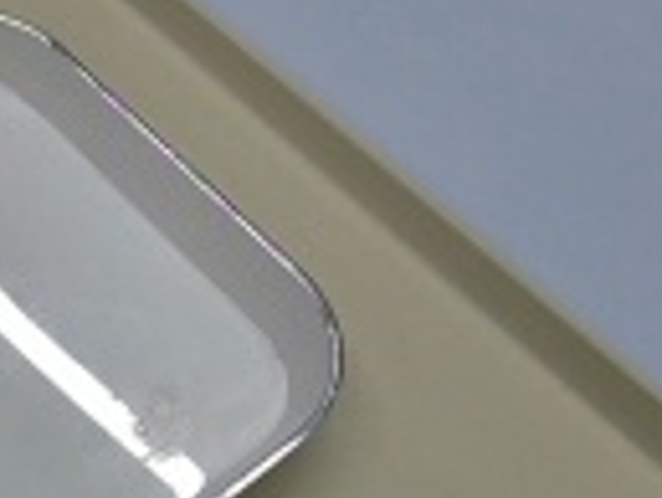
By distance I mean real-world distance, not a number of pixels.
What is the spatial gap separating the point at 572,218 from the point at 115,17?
139 mm

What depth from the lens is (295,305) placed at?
266mm

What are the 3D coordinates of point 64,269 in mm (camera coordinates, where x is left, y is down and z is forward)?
(63, 5, 257)

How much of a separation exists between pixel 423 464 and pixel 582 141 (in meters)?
0.124

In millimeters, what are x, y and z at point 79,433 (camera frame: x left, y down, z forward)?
(54, 39, 233)

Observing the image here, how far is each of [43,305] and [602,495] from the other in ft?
0.429

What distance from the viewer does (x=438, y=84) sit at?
1.094 feet

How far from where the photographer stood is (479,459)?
0.253 meters

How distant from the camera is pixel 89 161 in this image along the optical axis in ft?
0.919

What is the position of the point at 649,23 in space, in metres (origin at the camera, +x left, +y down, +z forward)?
(-0.101, -0.073, 0.375)

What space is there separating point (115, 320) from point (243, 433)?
0.039m

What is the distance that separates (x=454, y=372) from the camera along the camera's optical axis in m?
0.265

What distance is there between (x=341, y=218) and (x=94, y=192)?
6.3 centimetres

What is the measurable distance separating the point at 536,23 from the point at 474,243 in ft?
0.372

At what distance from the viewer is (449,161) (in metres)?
0.313

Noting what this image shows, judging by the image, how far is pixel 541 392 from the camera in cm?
26.7

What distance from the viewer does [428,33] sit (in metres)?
0.347

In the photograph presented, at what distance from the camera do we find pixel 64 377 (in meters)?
0.240
